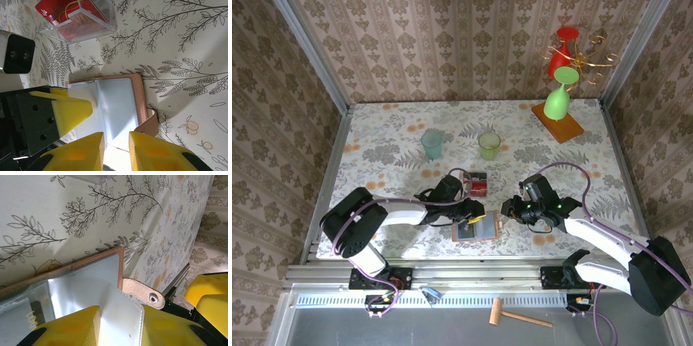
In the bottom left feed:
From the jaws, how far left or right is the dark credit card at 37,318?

Left by 4.8 centimetres

